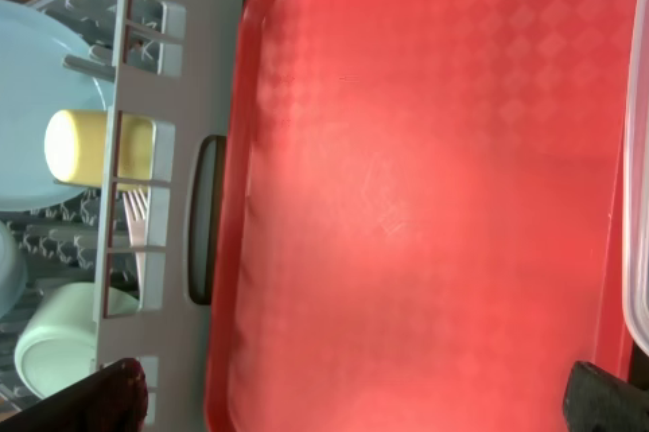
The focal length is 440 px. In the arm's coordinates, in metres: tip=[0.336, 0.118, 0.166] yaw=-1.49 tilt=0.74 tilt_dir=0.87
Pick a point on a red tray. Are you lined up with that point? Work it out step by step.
Red tray: pixel (418, 298)
Spot straight below the gripper: (527, 301)
Gap right in the image ≈ -0.066 m
Gap up in the image ≈ -0.003 m
Image right, in the arm's axes = (cos(yaw), sin(yaw)) = (cos(-1.49), sin(-1.49)) = (0.081, -0.997)
Image up, in the arm's axes = (-sin(yaw), cos(yaw)) = (0.997, 0.081)
Move = gap right × image right + gap up × image up = -0.066 × (0.081, -0.997) + (-0.003) × (0.997, 0.081) = (-0.008, 0.066) m
New position = tip + move = (0.336, 0.118) + (-0.008, 0.066) = (0.328, 0.184) m
Length of the move = √((-0.008)² + 0.066²) = 0.066 m
Lined up (within 0.02 m)? 0.066 ≥ 0.02, so no
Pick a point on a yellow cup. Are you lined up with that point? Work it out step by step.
Yellow cup: pixel (77, 125)
Spot straight below the gripper: (527, 301)
Gap right in the image ≈ -0.295 m
Gap up in the image ≈ 0.119 m
Image right, in the arm's axes = (cos(yaw), sin(yaw)) = (cos(-1.49), sin(-1.49)) = (0.081, -0.997)
Image up, in the arm's axes = (-sin(yaw), cos(yaw)) = (0.997, 0.081)
Move = gap right × image right + gap up × image up = -0.295 × (0.081, -0.997) + 0.119 × (0.997, 0.081) = (0.095, 0.304) m
New position = tip + move = (0.336, 0.118) + (0.095, 0.304) = (0.431, 0.422) m
Length of the move = √(0.095² + 0.304²) = 0.318 m
Lined up (within 0.02 m)? 0.318 ≥ 0.02, so no
